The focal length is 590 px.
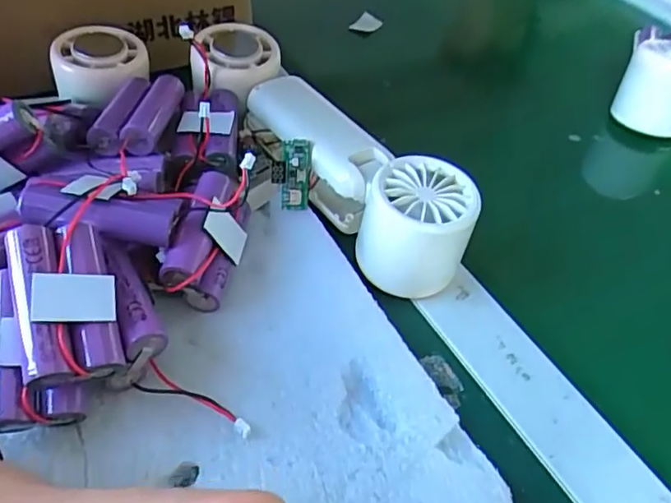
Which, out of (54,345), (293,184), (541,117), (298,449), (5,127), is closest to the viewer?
(54,345)

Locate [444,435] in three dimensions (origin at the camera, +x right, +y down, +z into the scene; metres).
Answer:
(0.047, 0.079, 0.254)

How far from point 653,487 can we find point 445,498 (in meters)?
0.096

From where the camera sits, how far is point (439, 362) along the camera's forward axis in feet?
0.955

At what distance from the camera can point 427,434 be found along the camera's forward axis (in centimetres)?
25.4

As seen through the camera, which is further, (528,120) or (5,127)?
(528,120)

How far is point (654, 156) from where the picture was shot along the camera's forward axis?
463 millimetres

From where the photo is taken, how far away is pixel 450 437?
25.5cm

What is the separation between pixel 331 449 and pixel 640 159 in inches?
14.23

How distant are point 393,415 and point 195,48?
237 millimetres

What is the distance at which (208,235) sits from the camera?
0.281m

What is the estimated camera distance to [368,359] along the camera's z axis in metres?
0.277

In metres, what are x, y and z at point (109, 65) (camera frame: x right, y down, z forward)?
(-0.135, -0.111, 0.354)

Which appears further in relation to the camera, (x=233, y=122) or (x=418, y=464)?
(x=233, y=122)

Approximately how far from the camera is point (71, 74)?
0.354 m

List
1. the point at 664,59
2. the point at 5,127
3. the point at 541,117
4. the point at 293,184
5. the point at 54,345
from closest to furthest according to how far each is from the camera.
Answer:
the point at 54,345
the point at 5,127
the point at 293,184
the point at 664,59
the point at 541,117

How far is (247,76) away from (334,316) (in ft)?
0.553

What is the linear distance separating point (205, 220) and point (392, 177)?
0.093 m

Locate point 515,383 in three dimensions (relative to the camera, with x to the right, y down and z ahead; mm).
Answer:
(88, 64, 288)

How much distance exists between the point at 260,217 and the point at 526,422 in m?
0.176

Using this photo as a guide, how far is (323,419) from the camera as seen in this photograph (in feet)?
0.850

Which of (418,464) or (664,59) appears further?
(664,59)

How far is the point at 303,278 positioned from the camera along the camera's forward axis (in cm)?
30.3
